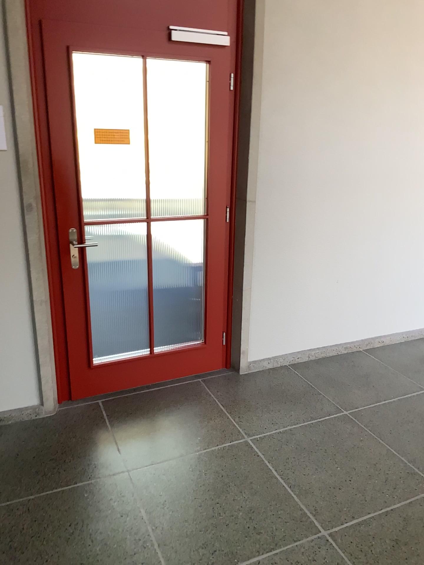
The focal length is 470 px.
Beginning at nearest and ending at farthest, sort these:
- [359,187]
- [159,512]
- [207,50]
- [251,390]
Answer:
[159,512]
[207,50]
[251,390]
[359,187]

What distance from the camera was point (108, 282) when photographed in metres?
2.80

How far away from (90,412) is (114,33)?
2.10 m

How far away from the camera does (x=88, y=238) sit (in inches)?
106

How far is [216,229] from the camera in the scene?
300cm

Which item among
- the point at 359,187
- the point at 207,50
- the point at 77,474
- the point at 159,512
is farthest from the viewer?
the point at 359,187

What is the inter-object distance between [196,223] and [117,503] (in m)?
1.61

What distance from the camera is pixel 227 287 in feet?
10.3

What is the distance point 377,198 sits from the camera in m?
3.39

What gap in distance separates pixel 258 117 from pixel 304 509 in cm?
213

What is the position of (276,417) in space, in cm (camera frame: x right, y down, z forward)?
(38, 84, 279)

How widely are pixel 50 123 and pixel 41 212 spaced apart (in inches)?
18.2

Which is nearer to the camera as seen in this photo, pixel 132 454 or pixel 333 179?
pixel 132 454

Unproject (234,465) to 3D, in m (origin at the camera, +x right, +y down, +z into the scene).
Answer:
(0.12, 0.95, 2.37)

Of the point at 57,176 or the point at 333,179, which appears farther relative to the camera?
the point at 333,179

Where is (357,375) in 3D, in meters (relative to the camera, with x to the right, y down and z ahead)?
(1.02, 0.69, 3.28)

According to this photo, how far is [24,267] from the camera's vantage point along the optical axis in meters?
2.52

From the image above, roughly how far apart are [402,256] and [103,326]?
2.31m

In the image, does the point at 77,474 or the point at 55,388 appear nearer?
the point at 77,474

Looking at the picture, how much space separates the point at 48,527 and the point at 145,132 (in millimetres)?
1995

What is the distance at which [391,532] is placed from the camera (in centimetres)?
200

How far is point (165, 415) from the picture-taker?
279 centimetres

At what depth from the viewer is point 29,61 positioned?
230 centimetres
